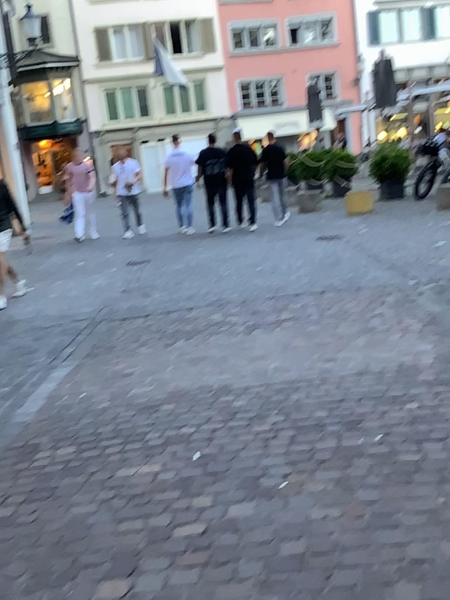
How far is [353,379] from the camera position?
4.32 metres

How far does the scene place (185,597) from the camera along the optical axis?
2.30 m

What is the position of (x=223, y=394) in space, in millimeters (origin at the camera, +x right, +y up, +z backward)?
(-12, -523, -4334)

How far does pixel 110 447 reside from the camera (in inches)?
148

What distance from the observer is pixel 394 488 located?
2878 millimetres

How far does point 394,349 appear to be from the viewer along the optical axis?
486 cm

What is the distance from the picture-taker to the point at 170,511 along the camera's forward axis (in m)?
2.93

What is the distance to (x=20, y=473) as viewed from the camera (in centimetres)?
359

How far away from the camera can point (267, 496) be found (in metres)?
2.94

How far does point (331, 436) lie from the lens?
350 cm
